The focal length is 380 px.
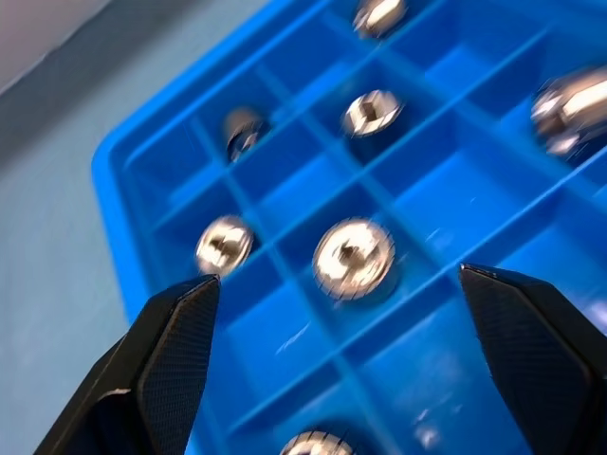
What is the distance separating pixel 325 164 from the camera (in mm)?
219

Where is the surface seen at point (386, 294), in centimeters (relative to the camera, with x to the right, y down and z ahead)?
(3.7, 2.9, 16.6)

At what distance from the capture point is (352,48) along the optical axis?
220mm

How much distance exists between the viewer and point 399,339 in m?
0.162

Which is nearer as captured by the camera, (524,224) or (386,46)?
(524,224)

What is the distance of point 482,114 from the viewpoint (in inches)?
6.70

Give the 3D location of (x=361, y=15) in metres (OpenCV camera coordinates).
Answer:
(0.034, -0.125, 0.215)

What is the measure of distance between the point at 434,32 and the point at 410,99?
1.70 inches

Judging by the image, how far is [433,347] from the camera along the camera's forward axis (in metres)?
0.157

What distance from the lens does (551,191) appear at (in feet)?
0.455

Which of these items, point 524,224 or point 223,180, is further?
point 223,180

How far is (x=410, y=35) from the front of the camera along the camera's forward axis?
20.0cm

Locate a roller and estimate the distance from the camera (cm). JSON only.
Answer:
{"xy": [354, 258], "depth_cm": 16.2}

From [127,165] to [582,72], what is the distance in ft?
0.761

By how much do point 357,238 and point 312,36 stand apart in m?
0.135

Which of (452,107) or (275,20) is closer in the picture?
(452,107)

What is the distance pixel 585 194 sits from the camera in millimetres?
135

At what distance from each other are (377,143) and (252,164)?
0.224ft
